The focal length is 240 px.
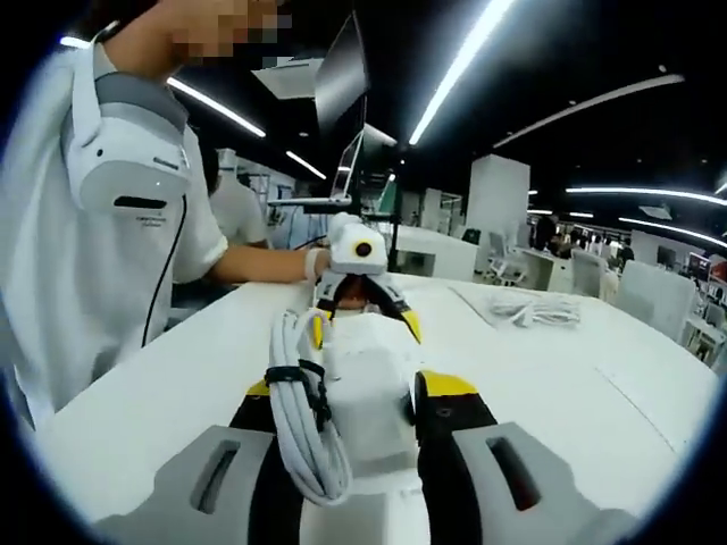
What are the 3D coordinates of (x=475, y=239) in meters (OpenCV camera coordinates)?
(2.019, -0.613, 3.972)

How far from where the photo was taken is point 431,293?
0.522 metres

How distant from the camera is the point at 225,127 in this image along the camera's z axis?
3.802 m

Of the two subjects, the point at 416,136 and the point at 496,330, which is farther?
the point at 416,136

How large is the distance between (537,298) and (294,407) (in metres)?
0.467

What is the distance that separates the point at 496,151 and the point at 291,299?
17.689 feet

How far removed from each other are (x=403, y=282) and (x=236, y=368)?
0.450 m

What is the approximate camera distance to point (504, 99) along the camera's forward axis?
2361mm

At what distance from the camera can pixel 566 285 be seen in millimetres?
2031

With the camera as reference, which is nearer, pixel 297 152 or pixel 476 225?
pixel 476 225

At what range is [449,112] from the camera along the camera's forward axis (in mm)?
3322

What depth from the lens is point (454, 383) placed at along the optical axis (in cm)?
9.3

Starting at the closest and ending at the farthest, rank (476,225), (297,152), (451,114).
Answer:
(451,114) → (476,225) → (297,152)

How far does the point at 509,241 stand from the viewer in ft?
11.857

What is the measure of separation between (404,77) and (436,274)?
2.789 metres

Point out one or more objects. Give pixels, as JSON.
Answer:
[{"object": "white boxy charger", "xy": [366, 375]}]

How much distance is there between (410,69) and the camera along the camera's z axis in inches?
90.64

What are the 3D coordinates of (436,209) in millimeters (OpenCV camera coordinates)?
(1701, -1471, 5253)
